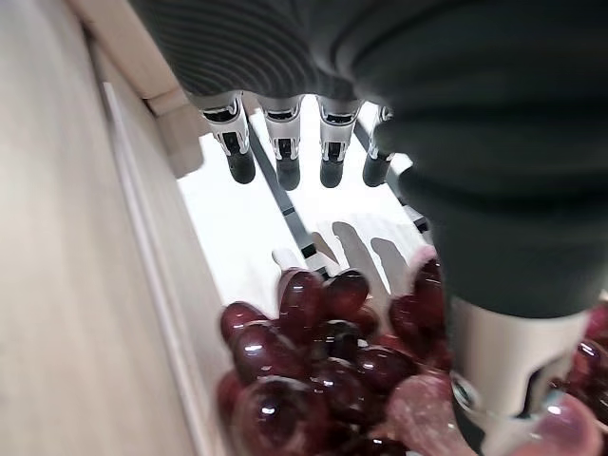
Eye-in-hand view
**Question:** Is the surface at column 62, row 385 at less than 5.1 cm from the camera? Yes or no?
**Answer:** no

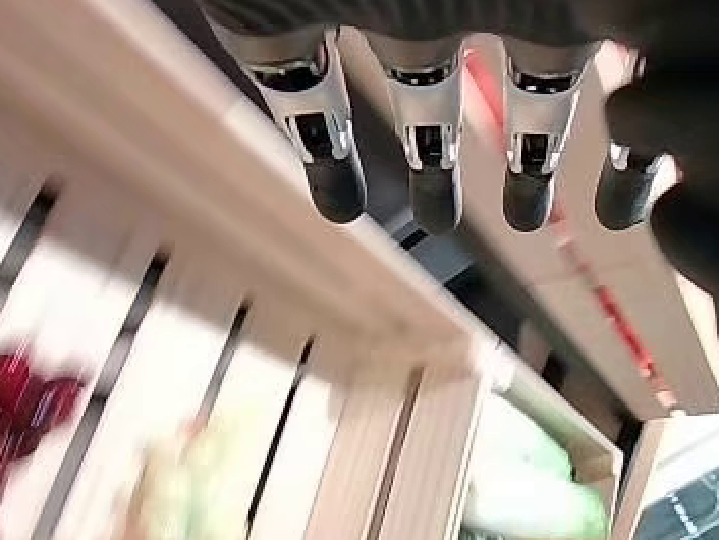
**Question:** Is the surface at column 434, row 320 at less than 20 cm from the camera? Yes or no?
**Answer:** no

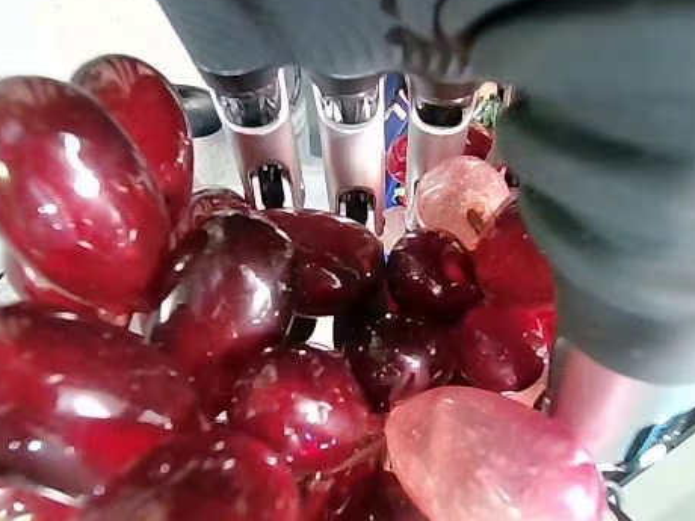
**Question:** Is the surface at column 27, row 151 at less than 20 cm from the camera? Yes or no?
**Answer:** yes

